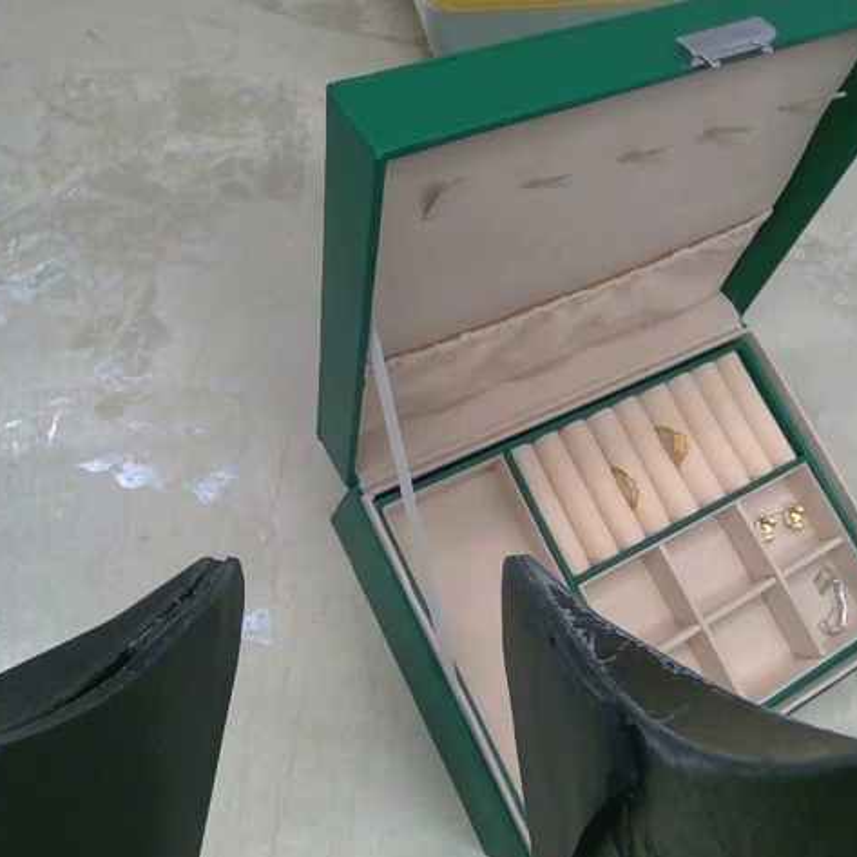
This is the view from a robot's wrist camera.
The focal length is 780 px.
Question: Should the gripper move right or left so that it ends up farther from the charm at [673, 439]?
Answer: left

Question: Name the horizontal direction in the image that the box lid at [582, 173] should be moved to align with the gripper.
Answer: left

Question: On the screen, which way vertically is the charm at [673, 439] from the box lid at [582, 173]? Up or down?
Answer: down

